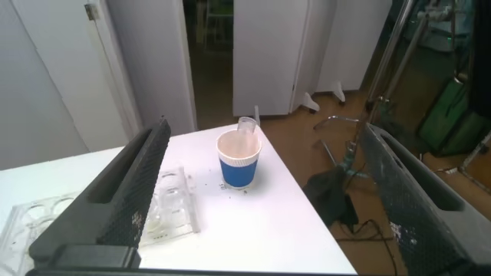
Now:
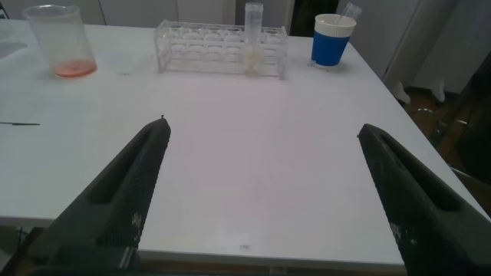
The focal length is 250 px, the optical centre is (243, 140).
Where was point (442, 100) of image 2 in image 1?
[343, 99]
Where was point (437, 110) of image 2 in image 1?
[343, 111]
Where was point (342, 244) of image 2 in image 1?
out of view
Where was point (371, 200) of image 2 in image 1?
out of view
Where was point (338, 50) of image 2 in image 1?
[250, 172]
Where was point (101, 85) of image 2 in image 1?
out of view
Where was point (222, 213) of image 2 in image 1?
out of view
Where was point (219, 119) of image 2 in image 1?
out of view
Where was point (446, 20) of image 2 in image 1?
[329, 32]
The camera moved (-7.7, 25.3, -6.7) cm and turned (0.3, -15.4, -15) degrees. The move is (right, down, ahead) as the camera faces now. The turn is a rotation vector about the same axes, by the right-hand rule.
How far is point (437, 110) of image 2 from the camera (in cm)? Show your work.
Same point in image 1: (343, 111)
Lens distortion: small
Without the rotation = (343, 111) rotated by (-0.3, 15.4, 15) degrees = (437, 149)
Shift in y = 149 - 110 = 39 px
Pixels from centre = 149 - 140 = 9 px
Depth = (focal length * move down - pixels from centre * move ahead) / shift = (250 * 25.3 - 9 * (-6.7)) / 39 = (6325 - (-60.3)) / 39 = 6385.3 / 39 = 163.7 cm
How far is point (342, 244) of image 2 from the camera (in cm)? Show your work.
Same point in image 1: out of view, so can't triangulate
Depth by eye: about 23.4 cm
